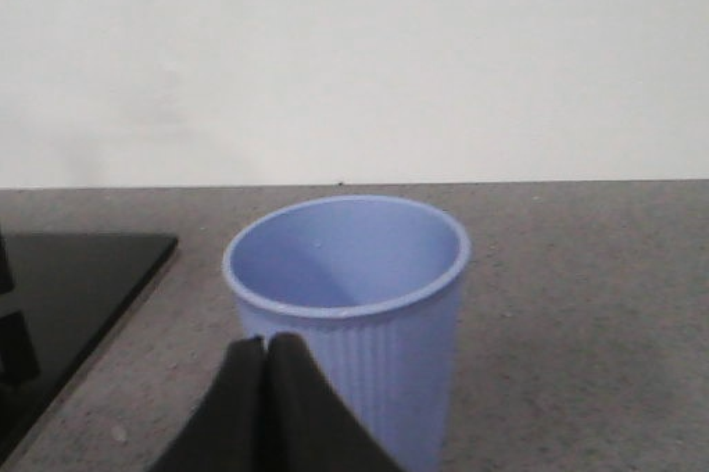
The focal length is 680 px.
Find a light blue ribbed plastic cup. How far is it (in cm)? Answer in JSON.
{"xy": [355, 272], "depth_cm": 27.3}
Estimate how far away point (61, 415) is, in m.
0.336
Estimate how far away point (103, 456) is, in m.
0.307
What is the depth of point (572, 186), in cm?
48.9
